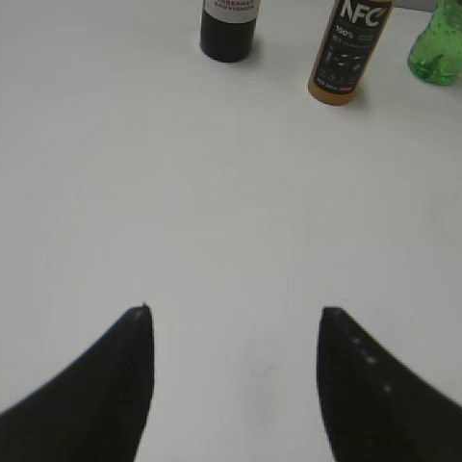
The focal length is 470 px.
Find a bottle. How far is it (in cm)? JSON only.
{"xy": [356, 23], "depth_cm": 44.0}
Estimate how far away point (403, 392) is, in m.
0.079
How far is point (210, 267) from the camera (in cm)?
38.2
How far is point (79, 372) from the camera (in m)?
0.086
